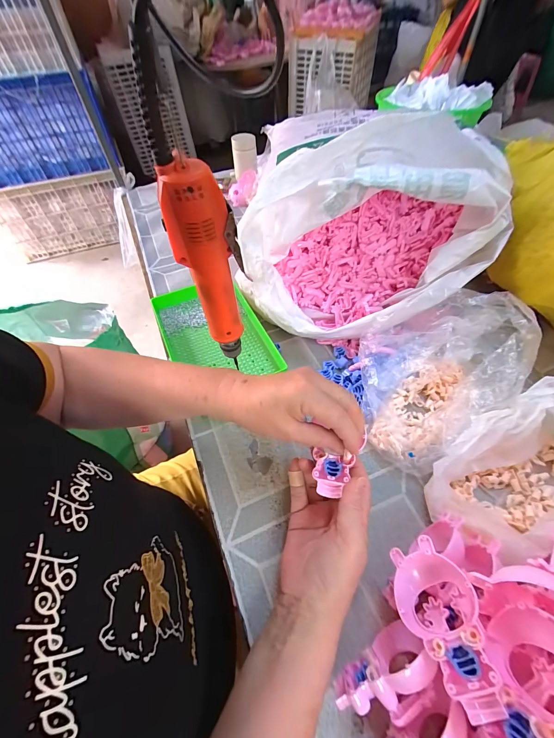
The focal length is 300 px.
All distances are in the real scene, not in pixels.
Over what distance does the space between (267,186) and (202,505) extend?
47.7cm

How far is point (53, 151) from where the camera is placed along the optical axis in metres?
1.598

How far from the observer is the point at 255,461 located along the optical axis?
1.239 ft

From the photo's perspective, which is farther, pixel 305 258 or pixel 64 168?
pixel 64 168

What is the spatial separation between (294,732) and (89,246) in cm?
248.2

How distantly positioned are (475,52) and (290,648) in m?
1.558

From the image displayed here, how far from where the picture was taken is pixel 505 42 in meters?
1.047

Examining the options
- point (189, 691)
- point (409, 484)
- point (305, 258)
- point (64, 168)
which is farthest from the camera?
point (64, 168)

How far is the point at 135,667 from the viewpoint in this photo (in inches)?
6.34

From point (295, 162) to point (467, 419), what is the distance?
0.389 meters

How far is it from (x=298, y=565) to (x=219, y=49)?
9.245 ft

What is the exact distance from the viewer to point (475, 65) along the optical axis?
3.256ft

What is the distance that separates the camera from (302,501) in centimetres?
31.9

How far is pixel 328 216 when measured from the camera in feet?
1.355

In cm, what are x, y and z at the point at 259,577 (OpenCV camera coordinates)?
(-1.8, 21.4, 30.4)

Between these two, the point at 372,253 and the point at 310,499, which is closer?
the point at 310,499

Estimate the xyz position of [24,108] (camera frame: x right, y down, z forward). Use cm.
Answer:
(-124.7, -129.1, 146.8)

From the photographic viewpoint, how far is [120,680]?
0.151 meters

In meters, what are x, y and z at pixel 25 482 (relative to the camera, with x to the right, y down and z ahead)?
(-0.141, 0.064, 0.166)

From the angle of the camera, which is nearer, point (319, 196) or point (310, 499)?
point (310, 499)

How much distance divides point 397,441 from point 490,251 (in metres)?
0.332

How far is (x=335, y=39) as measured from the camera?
1.647m

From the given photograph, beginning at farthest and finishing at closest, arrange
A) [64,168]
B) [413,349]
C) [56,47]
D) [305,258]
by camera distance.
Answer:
[64,168]
[56,47]
[305,258]
[413,349]
